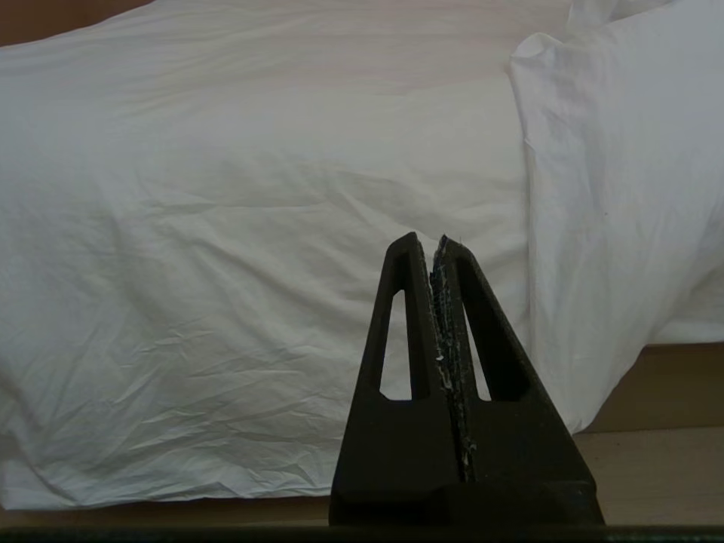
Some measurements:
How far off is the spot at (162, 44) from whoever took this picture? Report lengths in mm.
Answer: It's 840 mm away.
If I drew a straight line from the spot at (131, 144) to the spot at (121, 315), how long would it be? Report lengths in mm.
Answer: I get 185 mm.
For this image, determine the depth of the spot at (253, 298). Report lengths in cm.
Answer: I'd say 53.6 cm.
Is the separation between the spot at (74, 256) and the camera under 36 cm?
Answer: No.
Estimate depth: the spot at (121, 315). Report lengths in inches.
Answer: About 21.3 in.
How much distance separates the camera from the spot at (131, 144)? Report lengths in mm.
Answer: The depth is 543 mm.
